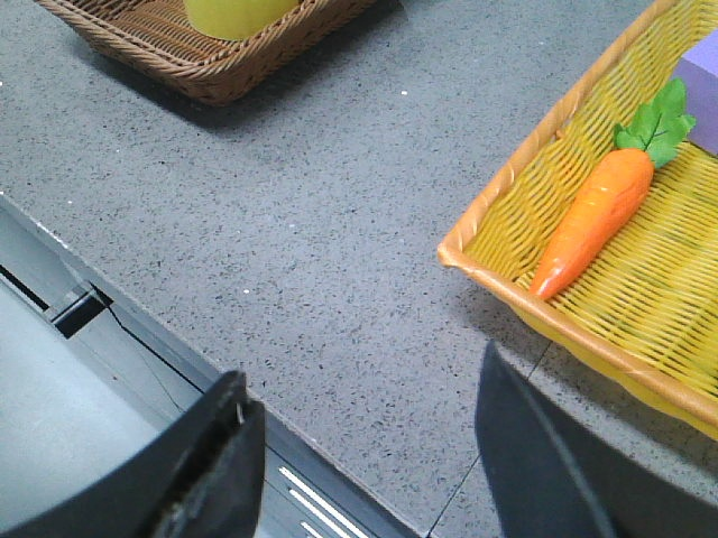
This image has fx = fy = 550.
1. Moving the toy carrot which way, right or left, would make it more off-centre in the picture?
Right
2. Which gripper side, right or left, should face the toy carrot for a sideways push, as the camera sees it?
Right
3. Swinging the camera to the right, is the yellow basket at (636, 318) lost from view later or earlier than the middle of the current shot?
Later
